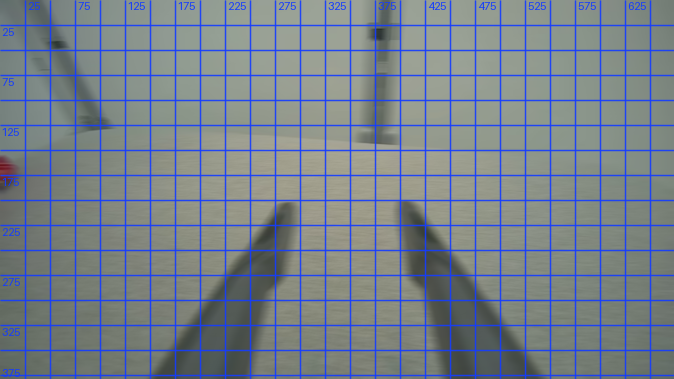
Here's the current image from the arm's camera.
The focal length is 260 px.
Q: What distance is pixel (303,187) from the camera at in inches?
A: 12in.
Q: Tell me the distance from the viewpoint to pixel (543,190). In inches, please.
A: 12in.
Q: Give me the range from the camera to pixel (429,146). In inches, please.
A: 29in.
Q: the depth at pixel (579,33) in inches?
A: 21in.
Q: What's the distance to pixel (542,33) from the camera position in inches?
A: 21in.
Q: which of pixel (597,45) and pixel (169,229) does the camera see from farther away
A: Pixel (597,45).
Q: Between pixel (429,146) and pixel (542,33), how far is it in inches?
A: 14in.
